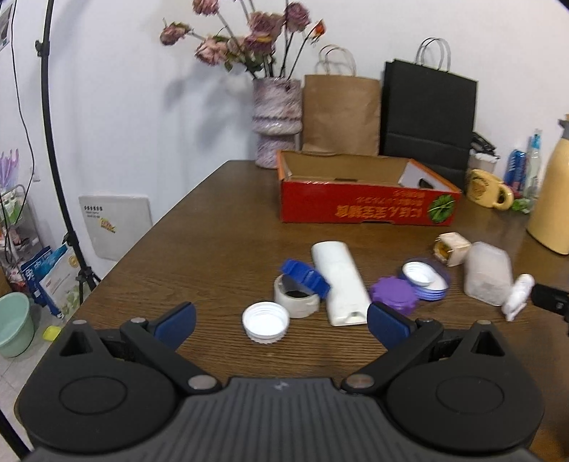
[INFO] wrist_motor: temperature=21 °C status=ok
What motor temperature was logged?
21 °C

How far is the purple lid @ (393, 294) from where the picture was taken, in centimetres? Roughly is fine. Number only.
26

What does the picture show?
A wooden table with small caps and lids scattered on it, a red box, paper bags and a vase of flowers behind, and black gripper fingers in the foreground.

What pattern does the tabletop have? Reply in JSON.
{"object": "tabletop", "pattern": "wood grain"}

